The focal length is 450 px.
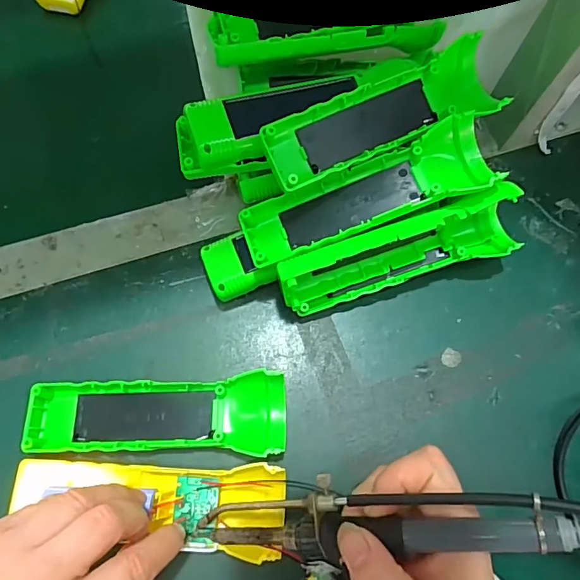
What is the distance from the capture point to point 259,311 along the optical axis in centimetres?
33.1

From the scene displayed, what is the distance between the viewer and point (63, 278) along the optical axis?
33.4 centimetres

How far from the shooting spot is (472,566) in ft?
0.701

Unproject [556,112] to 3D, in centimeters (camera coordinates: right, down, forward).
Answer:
(20.3, -13.6, 34.5)

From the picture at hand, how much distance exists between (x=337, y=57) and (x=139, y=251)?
20.6cm

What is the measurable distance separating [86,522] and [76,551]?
12mm

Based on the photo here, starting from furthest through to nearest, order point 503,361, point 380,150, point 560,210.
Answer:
point 560,210 → point 503,361 → point 380,150

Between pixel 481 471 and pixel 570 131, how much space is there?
0.958 ft

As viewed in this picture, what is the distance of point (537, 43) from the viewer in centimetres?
30.8

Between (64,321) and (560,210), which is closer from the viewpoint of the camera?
(64,321)

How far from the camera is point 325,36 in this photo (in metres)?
0.306

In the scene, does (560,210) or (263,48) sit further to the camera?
(560,210)

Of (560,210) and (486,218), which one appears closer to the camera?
(486,218)

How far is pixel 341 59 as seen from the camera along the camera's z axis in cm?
33.8

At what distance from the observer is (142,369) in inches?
12.49

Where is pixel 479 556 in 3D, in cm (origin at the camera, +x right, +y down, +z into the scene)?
(9.0, 12.7, 21.5)

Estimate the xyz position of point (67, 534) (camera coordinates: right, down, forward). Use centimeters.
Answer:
(-9.8, 10.7, 19.9)

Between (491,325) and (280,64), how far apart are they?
0.811 feet

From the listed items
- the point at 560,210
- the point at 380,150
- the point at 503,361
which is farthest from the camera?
the point at 560,210

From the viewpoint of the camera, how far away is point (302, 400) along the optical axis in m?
0.312

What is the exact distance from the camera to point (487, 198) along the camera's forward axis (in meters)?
0.289

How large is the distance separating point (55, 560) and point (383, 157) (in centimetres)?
27.6
